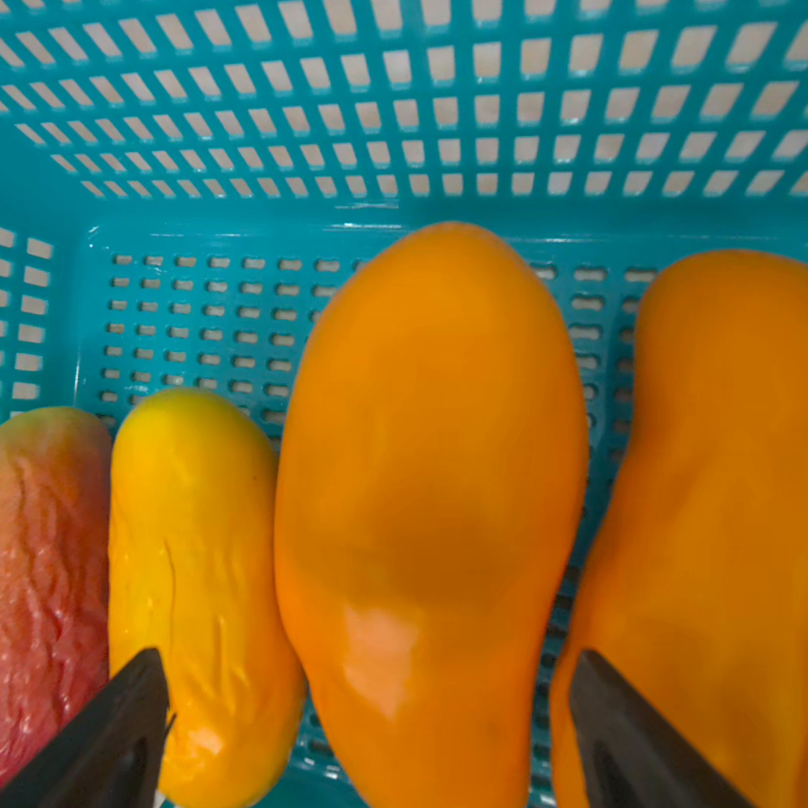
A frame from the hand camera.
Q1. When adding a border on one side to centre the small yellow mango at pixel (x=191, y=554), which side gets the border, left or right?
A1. left

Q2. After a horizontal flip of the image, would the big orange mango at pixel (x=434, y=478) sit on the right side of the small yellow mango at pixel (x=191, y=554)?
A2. no

